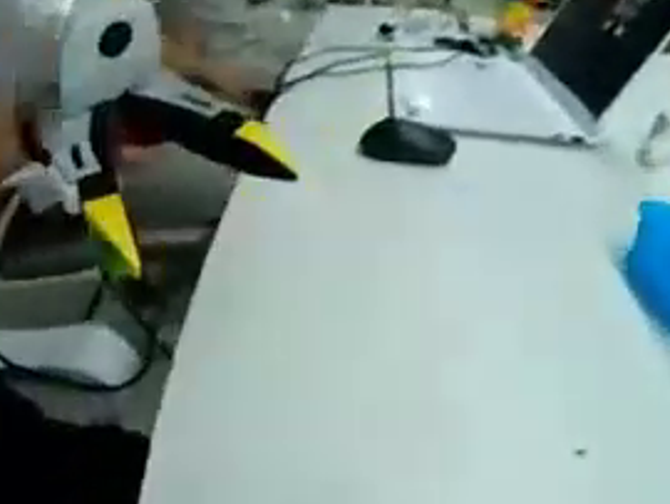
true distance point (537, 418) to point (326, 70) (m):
0.660
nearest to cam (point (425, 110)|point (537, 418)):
point (537, 418)
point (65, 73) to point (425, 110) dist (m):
0.470
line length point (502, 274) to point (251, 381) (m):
0.203
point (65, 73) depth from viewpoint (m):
0.269
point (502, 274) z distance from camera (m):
0.382
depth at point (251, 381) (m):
0.301
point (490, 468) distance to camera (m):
0.247
